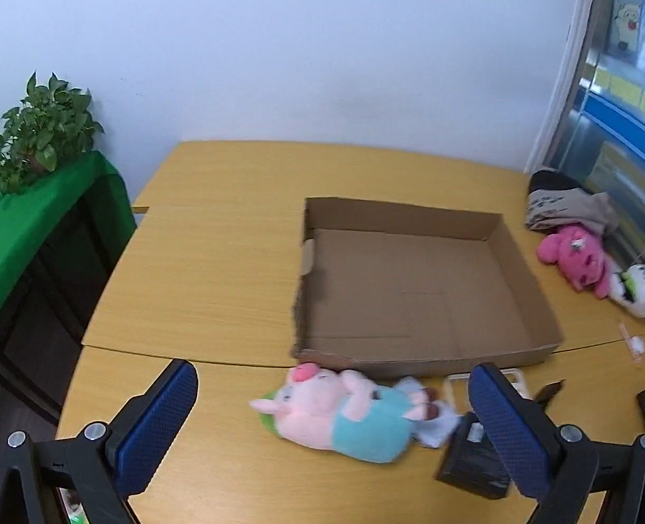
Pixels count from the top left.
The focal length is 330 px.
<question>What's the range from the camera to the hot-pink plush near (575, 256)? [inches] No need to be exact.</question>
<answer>About 23 in</answer>
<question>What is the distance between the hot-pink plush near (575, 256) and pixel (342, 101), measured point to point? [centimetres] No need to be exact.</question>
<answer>About 77 cm</answer>
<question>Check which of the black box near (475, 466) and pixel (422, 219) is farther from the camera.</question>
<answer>Pixel (422, 219)</answer>
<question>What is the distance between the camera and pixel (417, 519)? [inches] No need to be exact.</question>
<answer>About 12 in</answer>
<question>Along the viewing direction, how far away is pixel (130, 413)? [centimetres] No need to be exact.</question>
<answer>About 7 cm</answer>
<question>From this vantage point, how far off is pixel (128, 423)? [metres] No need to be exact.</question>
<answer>About 0.07 m</answer>
